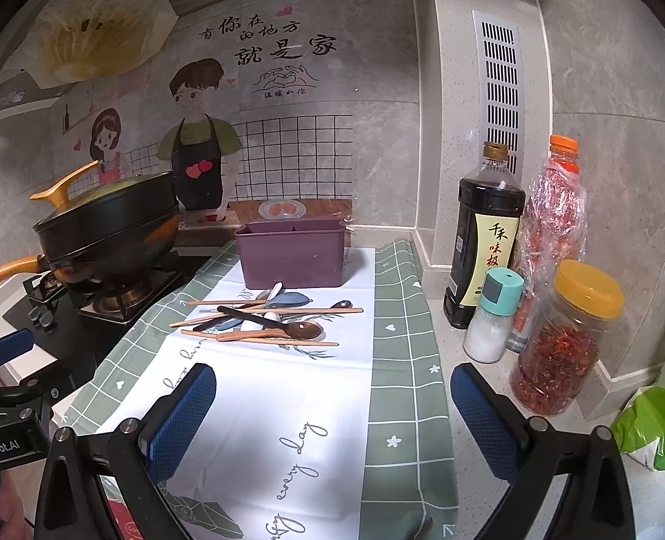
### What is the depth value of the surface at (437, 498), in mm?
157

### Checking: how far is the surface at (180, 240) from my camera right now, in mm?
713

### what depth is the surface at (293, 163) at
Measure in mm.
594

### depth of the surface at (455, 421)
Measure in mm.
234

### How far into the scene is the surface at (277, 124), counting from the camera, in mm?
556

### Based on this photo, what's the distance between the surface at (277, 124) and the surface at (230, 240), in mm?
309

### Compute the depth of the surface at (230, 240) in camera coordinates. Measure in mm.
674

